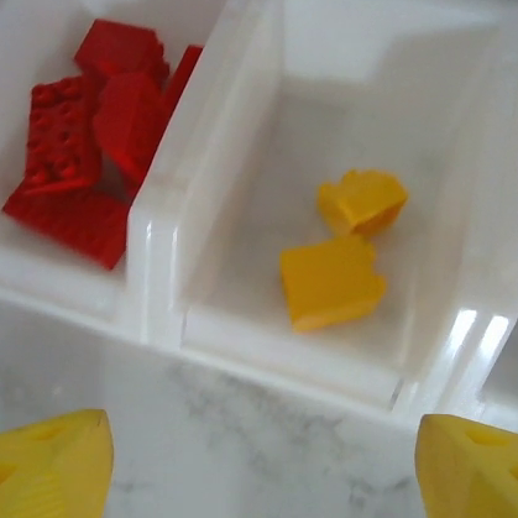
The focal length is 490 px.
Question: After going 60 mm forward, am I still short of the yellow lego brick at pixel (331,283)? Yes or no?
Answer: Yes

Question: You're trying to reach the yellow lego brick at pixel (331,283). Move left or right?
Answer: Right

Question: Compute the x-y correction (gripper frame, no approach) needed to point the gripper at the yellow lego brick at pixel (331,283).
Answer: Right: 29 mm, down: 32 mm

